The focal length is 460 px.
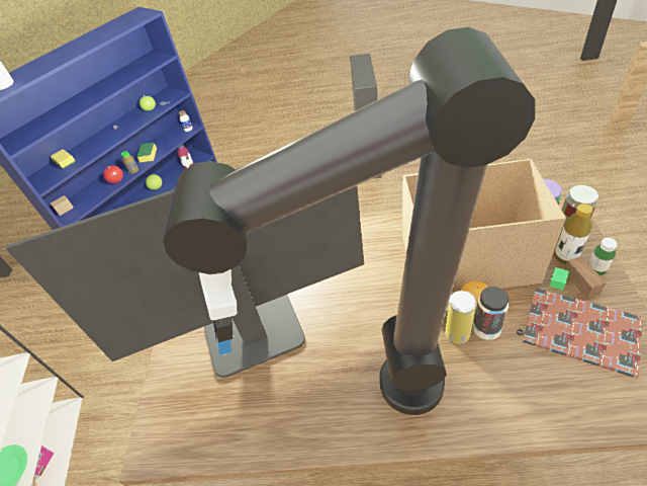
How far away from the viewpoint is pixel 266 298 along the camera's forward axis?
3.403 feet

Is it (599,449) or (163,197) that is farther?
(599,449)

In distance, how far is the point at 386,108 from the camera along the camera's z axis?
1.598 feet

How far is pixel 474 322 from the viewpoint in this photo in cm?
102.4

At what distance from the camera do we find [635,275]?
73.82 inches

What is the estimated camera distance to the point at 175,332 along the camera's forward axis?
3.291 feet

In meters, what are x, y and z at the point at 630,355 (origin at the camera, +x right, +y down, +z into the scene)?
(0.631, 0.232, 0.953)

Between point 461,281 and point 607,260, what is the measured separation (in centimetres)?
33.2

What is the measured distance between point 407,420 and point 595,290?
0.527 m

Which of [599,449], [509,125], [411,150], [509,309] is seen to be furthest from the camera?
[509,309]

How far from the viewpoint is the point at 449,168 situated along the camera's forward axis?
515 millimetres

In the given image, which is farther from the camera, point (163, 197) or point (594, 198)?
point (594, 198)

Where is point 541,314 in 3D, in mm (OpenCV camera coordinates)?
(490, 160, 1042)

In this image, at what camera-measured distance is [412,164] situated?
2.520m

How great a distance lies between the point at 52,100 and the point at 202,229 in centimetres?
170.1

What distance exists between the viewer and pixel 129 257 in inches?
32.44

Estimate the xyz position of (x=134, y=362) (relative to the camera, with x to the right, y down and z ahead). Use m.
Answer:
(-0.770, 0.490, 1.892)

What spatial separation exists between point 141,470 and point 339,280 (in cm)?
60.2

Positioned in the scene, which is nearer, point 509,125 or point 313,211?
point 509,125

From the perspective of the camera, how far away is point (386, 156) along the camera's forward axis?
498mm

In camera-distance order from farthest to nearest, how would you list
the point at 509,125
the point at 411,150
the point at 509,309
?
the point at 509,309, the point at 411,150, the point at 509,125

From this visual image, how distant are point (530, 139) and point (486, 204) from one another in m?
1.609

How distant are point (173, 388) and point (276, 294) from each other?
316mm
